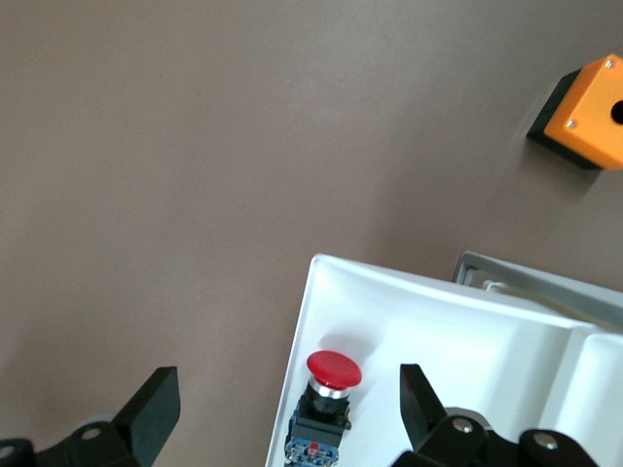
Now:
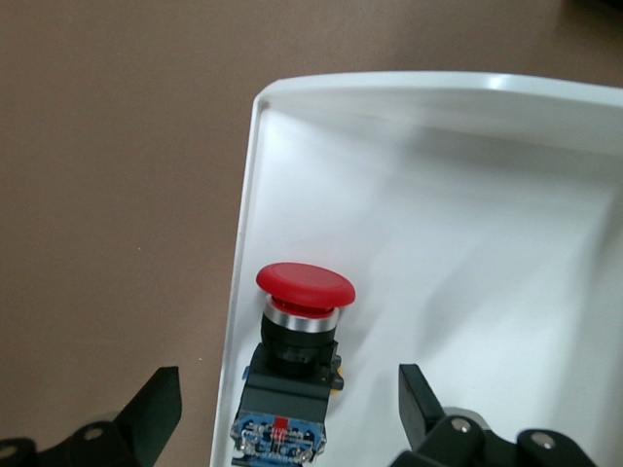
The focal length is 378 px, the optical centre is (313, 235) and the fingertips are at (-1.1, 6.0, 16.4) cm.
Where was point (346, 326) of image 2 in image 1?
[353, 389]
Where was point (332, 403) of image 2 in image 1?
[344, 436]
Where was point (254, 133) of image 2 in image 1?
[310, 275]
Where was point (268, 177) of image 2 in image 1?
[316, 299]
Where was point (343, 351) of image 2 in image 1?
[351, 405]
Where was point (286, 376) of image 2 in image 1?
[319, 420]
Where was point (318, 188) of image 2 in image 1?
[345, 308]
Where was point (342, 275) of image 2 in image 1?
[353, 359]
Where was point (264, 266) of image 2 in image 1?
[310, 354]
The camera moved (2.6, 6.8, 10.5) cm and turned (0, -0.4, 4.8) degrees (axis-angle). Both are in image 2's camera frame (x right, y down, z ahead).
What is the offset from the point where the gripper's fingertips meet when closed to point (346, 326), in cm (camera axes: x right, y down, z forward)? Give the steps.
Match in image 1: (353, 389)
Lens distortion: small
With the camera's turn undone = (353, 389) rotated by (0, 0.4, -4.8) degrees = (368, 385)
Parallax in y = 385 - 326 = 59 px
Pixels from centre = 385 - 235 = 150 px
Depth = (focal length * move down - pixels from centre * move ahead) / parallax = (378 * 6.8 - 150 * 10.5) / 59 = (2570.4 - 1575) / 59 = 995.4 / 59 = 16.9 cm
Right of the camera = (x - centre x) * depth / focal length = (346 - 313) * 16.9 / 378 = 1.5 cm
Down from the camera = (y - centre y) * depth / focal length = (326 - 235) * 16.9 / 378 = 4.1 cm
Offset = (right, down, depth) - fingertips = (1.5, 4.1, 16.9) - (-1.1, 6.0, 16.4) = (2.6, -1.9, 0.5) cm
Is that point where the fingertips would close? no
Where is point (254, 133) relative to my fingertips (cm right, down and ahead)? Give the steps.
Match in image 1: (310, 275)
Lens distortion: small
With the camera's turn undone = (310, 275) rotated by (0, 0.4, -4.8) degrees = (316, 275)
Parallax in y = 275 - 133 = 142 px
Pixels from centre = 275 - 235 = 40 px
Depth = (focal length * move down - pixels from centre * move ahead) / parallax = (378 * 6.8 - 40 * 10.5) / 142 = (2570.4 - 420) / 142 = 2150.4 / 142 = 15.1 cm
Right of the camera = (x - centre x) * depth / focal length = (254 - 313) * 15.1 / 378 = -2.4 cm
Down from the camera = (y - centre y) * depth / focal length = (133 - 235) * 15.1 / 378 = -4.1 cm
Offset = (right, down, depth) - fingertips = (-2.4, -4.1, 15.1) - (-1.1, 6.0, 16.4) = (-1.3, -10.1, -1.3) cm
Is that point where the fingertips would close? no
